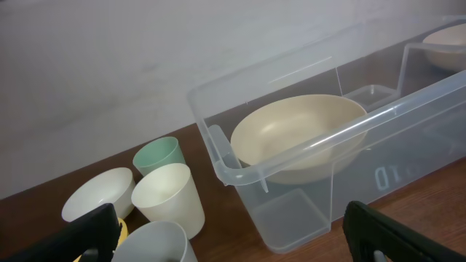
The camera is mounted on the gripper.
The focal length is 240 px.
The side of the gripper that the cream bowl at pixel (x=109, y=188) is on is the left.
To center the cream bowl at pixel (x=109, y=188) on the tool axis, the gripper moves 9.2 inches to the left and 8.6 inches down.
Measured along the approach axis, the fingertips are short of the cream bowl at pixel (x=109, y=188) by 10.9 inches.
